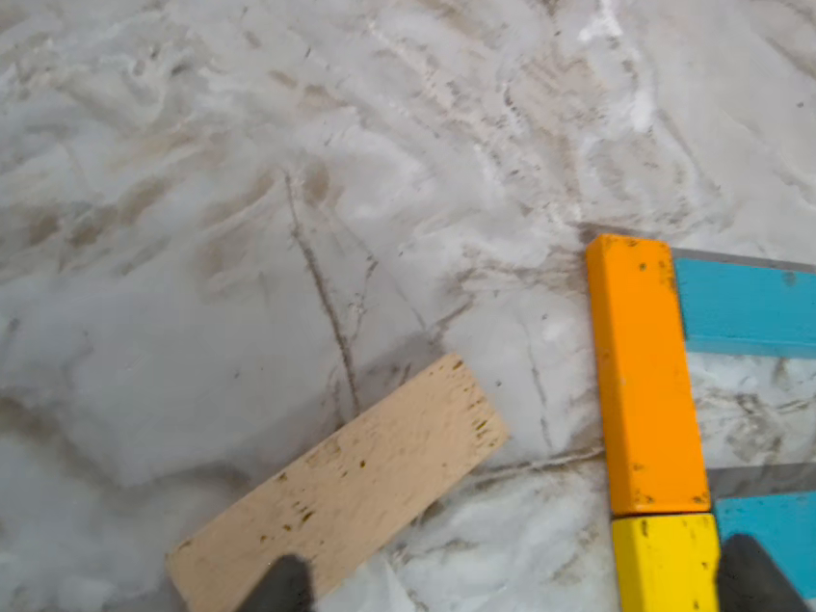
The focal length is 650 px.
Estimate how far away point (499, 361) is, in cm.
21.5
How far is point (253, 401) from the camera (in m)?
0.18
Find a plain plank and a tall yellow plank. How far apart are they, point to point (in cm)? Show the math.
Plain plank: at (383, 467), depth ≈ 17.6 cm
Tall yellow plank: at (667, 547), depth ≈ 19.3 cm
Gap across the image ≈ 8.6 cm
Depth gap = 19.3 - 17.6 = 1.7 cm
Straight-line distance = √(gap across the image² + depth gap²) = √(8.6² + 1.7²) = 8.8 cm
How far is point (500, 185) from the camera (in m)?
0.24
